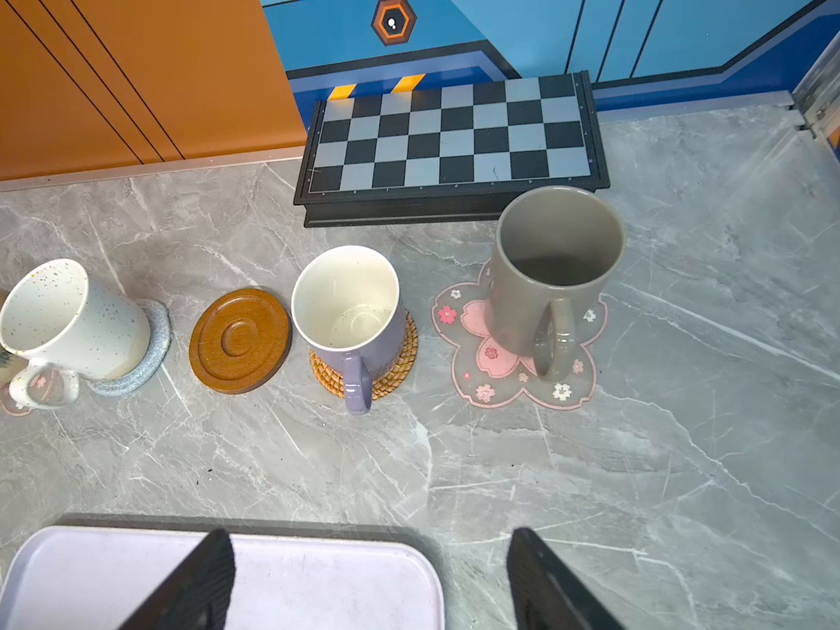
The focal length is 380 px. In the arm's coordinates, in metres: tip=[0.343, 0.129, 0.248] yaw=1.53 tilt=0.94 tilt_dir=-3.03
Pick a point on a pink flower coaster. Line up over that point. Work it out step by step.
Pink flower coaster: at (493, 374)
Going straight down, the gripper lands at: (426, 535)
Offset right in the image ≈ 0.068 m
Offset up in the image ≈ 0.119 m
Image right, in the arm's axes = (cos(yaw), sin(yaw)) = (cos(1.53), sin(1.53)) = (0.041, 0.999)
Image up, in the arm's axes = (-sin(yaw), cos(yaw)) = (-0.999, 0.041)
Move = offset right * image right + offset up * image up = 0.068 * (0.041, 0.999) + 0.119 * (-0.999, 0.041) = (-0.116, 0.073) m
New position = tip + move = (0.343, 0.129) + (-0.116, 0.073) = (0.227, 0.202) m
Length of the move = sqrt((-0.116)^2 + 0.073^2) = 0.137 m
Lined up before moving (within 0.02 m)? 0.137 >= 0.02, so no
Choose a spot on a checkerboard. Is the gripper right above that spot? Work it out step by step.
Checkerboard: at (501, 138)
Going straight down, the gripper lands at: (426, 535)
Offset right in the image ≈ 0.108 m
Offset up in the image ≈ 0.350 m
Image right, in the arm's axes = (cos(yaw), sin(yaw)) = (cos(1.53), sin(1.53)) = (0.041, 0.999)
Image up, in the arm's axes = (-sin(yaw), cos(yaw)) = (-0.999, 0.041)
Move = offset right * image right + offset up * image up = 0.108 * (0.041, 0.999) + 0.350 * (-0.999, 0.041) = (-0.345, 0.122) m
New position = tip + move = (0.343, 0.129) + (-0.345, 0.122) = (-0.002, 0.251) m
Length of the move = sqrt((-0.345)^2 + 0.122^2) = 0.366 m
Lined up (within 0.02 m)? 0.366 >= 0.02, so no
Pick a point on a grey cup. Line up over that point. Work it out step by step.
Grey cup: at (558, 251)
Going straight down, the gripper lands at: (426, 535)
Offset right in the image ≈ 0.125 m
Offset up in the image ≈ 0.193 m
Image right, in the arm's axes = (cos(yaw), sin(yaw)) = (cos(1.53), sin(1.53)) = (0.041, 0.999)
Image up, in the arm's axes = (-sin(yaw), cos(yaw)) = (-0.999, 0.041)
Move = offset right * image right + offset up * image up = 0.125 * (0.041, 0.999) + 0.193 * (-0.999, 0.041) = (-0.188, 0.133) m
New position = tip + move = (0.343, 0.129) + (-0.188, 0.133) = (0.155, 0.262) m
Length of the move = sqrt((-0.188)^2 + 0.133^2) = 0.230 m
Lined up before moving (within 0.02 m)? 0.230 >= 0.02, so no
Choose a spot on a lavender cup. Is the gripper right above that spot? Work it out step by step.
Lavender cup: at (346, 294)
Going straight down, the gripper lands at: (426, 535)
Offset right in the image ≈ -0.057 m
Offset up in the image ≈ 0.188 m
Image right, in the arm's axes = (cos(yaw), sin(yaw)) = (cos(1.53), sin(1.53)) = (0.041, 0.999)
Image up, in the arm's axes = (-sin(yaw), cos(yaw)) = (-0.999, 0.041)
Move = offset right * image right + offset up * image up = -0.057 * (0.041, 0.999) + 0.188 * (-0.999, 0.041) = (-0.190, -0.049) m
New position = tip + move = (0.343, 0.129) + (-0.190, -0.049) = (0.153, 0.080) m
Length of the move = sqrt((-0.190)^2 + (-0.049)^2) = 0.196 m
Lined up (within 0.02 m)? 0.196 >= 0.02, so no
